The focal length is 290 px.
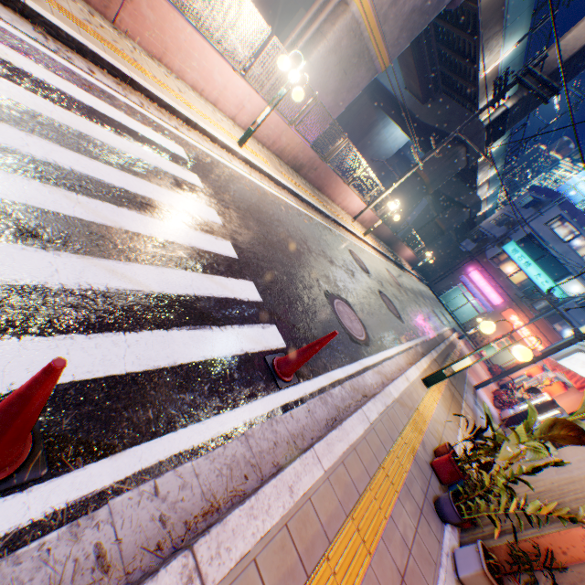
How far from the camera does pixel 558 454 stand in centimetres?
421

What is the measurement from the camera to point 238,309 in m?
3.53

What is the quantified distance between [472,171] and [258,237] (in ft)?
98.2

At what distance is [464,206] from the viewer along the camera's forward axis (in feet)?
101

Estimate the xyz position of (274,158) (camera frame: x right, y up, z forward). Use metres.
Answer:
(-0.62, 4.66, 10.17)

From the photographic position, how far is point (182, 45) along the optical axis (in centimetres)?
649

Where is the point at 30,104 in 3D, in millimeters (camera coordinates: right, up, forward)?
(-2684, 1925, 2998)

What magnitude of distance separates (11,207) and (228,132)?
251 inches

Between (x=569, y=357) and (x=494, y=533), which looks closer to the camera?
(x=494, y=533)

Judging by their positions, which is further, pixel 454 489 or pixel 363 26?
pixel 363 26

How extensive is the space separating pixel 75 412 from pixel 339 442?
93.6 inches

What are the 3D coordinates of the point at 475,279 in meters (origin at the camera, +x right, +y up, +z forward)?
(21.48, 1.55, 34.28)

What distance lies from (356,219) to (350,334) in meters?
11.2

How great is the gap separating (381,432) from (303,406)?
1.31 m

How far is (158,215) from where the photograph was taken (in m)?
3.48

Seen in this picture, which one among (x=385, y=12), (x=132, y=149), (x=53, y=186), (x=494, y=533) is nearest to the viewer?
(x=53, y=186)

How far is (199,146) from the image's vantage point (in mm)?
5961

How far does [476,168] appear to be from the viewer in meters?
25.3

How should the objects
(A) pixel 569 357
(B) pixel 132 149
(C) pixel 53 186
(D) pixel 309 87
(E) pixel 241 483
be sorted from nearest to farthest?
(E) pixel 241 483 < (C) pixel 53 186 < (B) pixel 132 149 < (D) pixel 309 87 < (A) pixel 569 357

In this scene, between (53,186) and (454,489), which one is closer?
(53,186)

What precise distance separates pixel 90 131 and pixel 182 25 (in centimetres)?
462

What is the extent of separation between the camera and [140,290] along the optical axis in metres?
2.60

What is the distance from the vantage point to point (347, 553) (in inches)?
89.3
